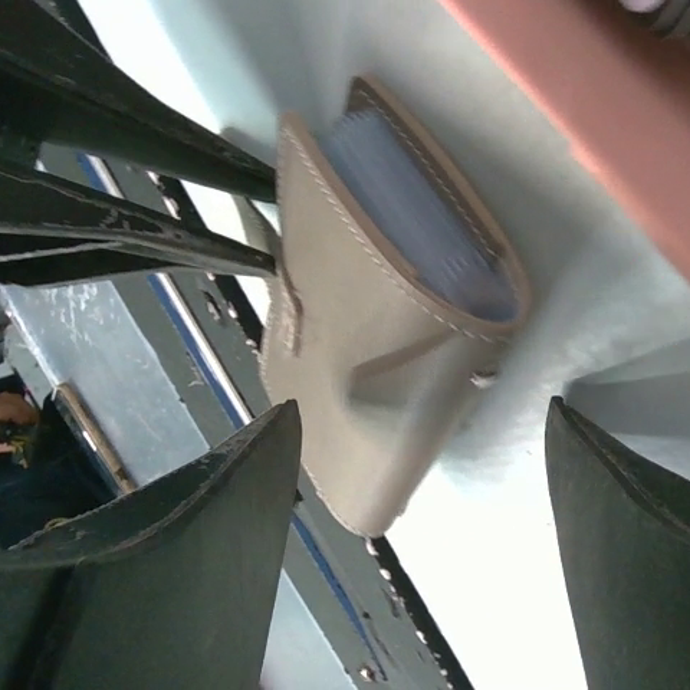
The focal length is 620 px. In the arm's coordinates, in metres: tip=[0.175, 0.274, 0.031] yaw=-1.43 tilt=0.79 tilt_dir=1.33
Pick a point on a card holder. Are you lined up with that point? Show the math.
Card holder: at (398, 291)
Where the gripper would land, going straight down: (421, 415)
Gap right in the picture ≈ 0.001 m
Gap up in the picture ≈ 0.038 m
Picture right, in the arm's axes = (cos(yaw), sin(yaw)) = (cos(-1.43), sin(-1.43)) = (0.140, -0.990)
Picture up, in the arm's axes = (-sin(yaw), cos(yaw)) = (0.990, 0.140)
Move = gap right × picture right + gap up × picture up = 0.001 × (0.140, -0.990) + 0.038 × (0.990, 0.140) = (0.038, 0.004) m
Target = tip + move = (0.175, 0.274) + (0.038, 0.004) = (0.213, 0.278) m
Length of the move = √(0.038² + 0.004²) = 0.038 m
Lined up (within 0.02 m)? 0.038 ≥ 0.02, so no
